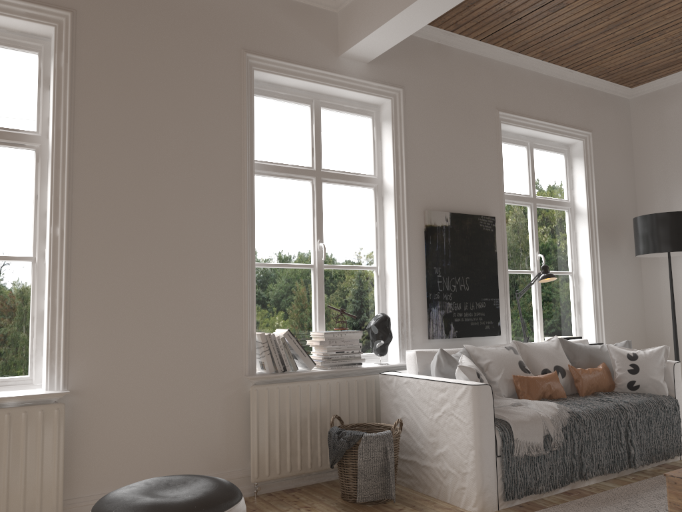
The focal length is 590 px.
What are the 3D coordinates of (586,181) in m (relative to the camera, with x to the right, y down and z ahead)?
(2.21, -0.67, 5.32)

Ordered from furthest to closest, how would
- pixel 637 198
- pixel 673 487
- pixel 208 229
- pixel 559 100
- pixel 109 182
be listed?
pixel 637 198 → pixel 559 100 → pixel 208 229 → pixel 109 182 → pixel 673 487

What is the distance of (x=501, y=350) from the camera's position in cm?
385

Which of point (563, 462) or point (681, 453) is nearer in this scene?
point (563, 462)

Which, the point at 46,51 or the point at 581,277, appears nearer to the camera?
the point at 46,51

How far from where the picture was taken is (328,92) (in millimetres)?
4035

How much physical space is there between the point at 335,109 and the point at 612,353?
2569 millimetres

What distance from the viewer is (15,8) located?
116 inches

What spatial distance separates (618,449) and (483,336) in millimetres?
1185

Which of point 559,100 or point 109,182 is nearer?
point 109,182

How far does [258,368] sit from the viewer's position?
3.59m

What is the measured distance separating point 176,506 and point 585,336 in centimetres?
436

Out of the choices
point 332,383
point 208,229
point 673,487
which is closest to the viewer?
point 673,487

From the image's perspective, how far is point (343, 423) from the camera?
345 cm

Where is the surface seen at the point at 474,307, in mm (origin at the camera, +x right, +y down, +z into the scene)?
(981, 379, 4339)

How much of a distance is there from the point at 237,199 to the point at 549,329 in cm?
309

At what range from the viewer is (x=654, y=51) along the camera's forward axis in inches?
191

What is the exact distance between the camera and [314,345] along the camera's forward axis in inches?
148

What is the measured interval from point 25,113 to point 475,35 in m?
3.16

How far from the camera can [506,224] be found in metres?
4.97

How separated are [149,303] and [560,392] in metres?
2.58

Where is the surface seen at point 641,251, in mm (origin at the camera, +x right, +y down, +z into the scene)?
(2464, -41, 4851)

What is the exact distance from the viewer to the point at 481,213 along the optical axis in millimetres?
4527
